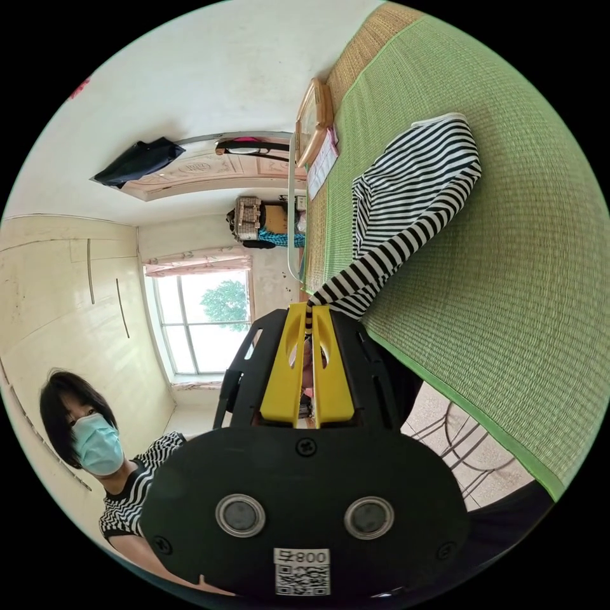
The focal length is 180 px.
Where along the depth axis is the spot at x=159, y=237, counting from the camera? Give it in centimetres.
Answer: about 252.5 centimetres
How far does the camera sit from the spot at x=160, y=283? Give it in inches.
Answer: about 117.9 inches
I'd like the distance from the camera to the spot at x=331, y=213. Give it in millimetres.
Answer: about 660 millimetres
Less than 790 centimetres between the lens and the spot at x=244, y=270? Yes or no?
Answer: yes
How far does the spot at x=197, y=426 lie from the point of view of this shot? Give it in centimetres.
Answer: about 324.2 centimetres
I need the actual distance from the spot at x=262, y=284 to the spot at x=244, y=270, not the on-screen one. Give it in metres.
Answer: about 0.448 metres
